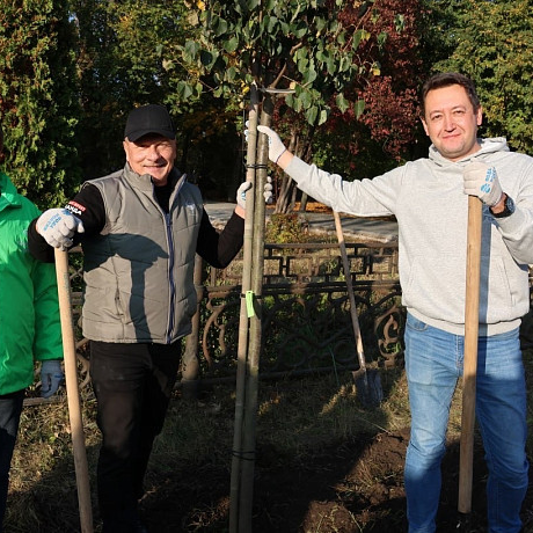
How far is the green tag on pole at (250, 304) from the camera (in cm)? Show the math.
Opposite edges: (248, 290), (251, 317)
True size ≈ 11.7 cm
Size in pixels = √((251 − 248)² + (317 − 290)²) = 27 px
Focal length ≈ 640 px
Depth = focal length × true size / size in pixels = 640 × 11.7 / 27 = 277.3 cm
